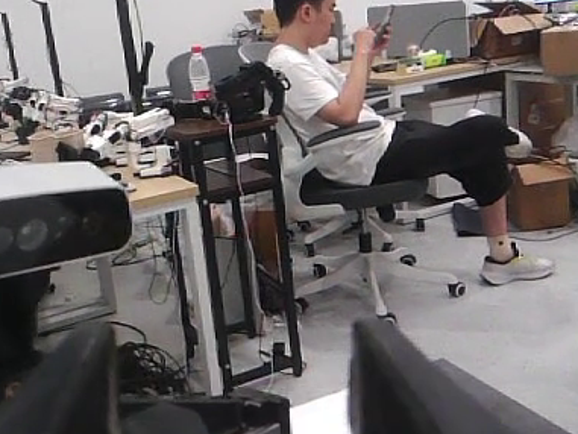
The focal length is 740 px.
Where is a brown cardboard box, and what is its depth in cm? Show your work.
Position in the image: (540, 185)
Opposite edges: (540, 164), (540, 228)
Apparent size = 228 - 164 = 64 px
Actual size ~ 28.4 cm
Distance from the camera = focal length * actual size / apparent size = 740 * 28.4 / 64 = 328.4 cm
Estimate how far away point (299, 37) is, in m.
2.502
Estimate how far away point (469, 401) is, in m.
0.092
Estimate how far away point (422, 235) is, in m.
3.512
